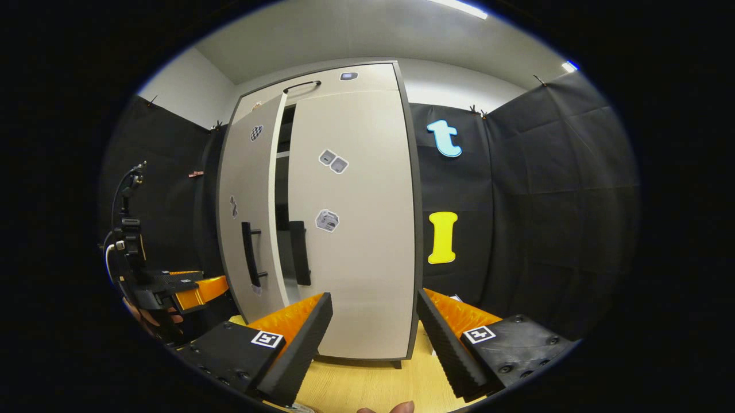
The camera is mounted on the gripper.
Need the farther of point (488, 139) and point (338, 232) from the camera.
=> point (488, 139)
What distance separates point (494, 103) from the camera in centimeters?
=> 110.0
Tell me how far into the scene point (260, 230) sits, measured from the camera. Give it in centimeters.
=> 25.3
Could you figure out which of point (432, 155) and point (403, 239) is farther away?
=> point (432, 155)
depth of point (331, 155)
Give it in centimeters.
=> 34.0
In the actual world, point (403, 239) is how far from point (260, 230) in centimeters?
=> 25.3
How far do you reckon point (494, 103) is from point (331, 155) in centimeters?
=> 173.8
